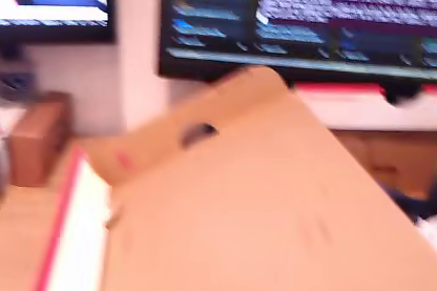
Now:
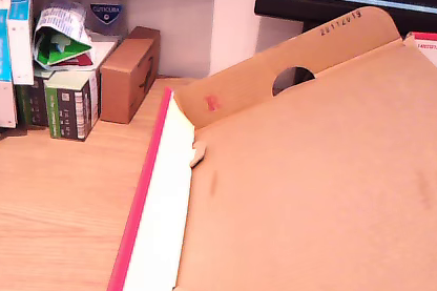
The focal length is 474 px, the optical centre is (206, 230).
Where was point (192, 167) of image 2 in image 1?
[108, 227]
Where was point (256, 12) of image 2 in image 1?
[160, 73]
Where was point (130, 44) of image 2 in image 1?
[40, 110]
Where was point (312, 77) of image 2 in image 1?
[216, 131]
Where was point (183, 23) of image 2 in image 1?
[93, 86]
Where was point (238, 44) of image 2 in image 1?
[150, 103]
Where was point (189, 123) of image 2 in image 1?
[103, 182]
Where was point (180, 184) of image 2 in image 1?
[93, 245]
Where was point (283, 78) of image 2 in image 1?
[189, 134]
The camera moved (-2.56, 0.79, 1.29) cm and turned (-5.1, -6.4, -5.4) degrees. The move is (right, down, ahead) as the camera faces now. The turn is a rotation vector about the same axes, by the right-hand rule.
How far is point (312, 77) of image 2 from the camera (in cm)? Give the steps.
In image 1: (216, 131)
Lens distortion: small
Corrected for the turn = (216, 131) rotated by (5.1, 6.4, 5.4) degrees = (282, 89)
Shift in x = 282 − 312 = -30 px
Pixels from centre = 282 − 206 = 76 px
Depth = (focal length × move right − pixels from centre × move ahead) ÷ shift = (474 × (-2.56) − 76 × 1.29) ÷ (-30) = (-1213.44 − 98.04) ÷ (-30) = -1311.48 ÷ (-30) = 43.7 cm
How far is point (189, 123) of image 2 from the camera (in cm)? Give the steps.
In image 1: (103, 182)
Lens distortion: small
Corrected for the turn = (103, 182) rotated by (5.1, 6.4, 5.4) degrees = (163, 133)
Shift in x = 163 − 189 = -26 px
Pixels from centre = 163 − 206 = -43 px
Depth = (focal length × move right − pixels from centre × move ahead) ÷ shift = (474 × (-2.56) − (-43) × 1.29) ÷ (-26) = (-1213.44 − (-55.47)) ÷ (-26) = -1157.97 ÷ (-26) = 44.5 cm
